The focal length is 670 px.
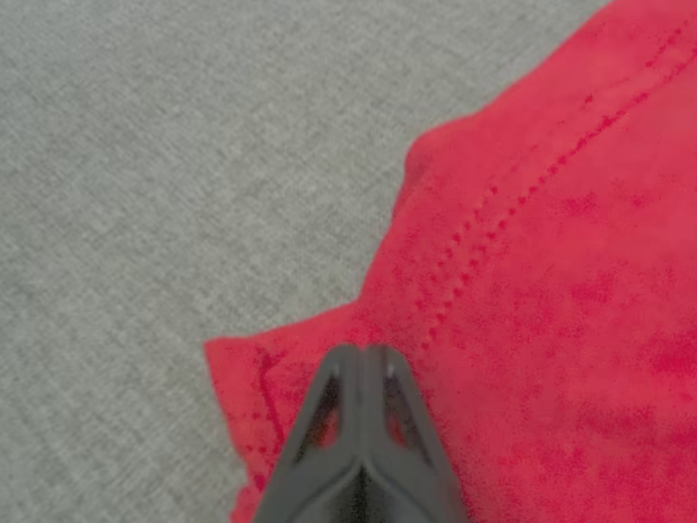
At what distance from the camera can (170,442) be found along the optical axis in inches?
4.56

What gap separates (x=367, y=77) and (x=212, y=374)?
3.47 inches

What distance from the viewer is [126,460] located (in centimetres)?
11.5

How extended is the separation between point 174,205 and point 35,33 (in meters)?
0.091

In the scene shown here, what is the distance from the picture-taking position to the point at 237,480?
0.360 feet

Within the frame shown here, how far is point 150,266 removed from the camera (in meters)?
0.140

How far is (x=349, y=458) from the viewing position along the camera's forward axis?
0.257ft

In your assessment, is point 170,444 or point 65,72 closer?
point 170,444

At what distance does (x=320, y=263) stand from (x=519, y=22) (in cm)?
9.3

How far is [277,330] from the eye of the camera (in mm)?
123

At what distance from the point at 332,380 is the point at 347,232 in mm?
52

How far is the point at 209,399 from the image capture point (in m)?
0.119

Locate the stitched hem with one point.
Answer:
(480, 250)

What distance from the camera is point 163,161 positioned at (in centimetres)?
15.9

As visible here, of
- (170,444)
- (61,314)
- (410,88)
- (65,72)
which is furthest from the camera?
(65,72)

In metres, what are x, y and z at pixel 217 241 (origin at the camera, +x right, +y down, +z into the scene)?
(-0.028, -0.004, 0.141)

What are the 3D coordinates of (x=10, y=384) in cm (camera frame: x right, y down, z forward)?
(-6.6, 2.4, 12.8)
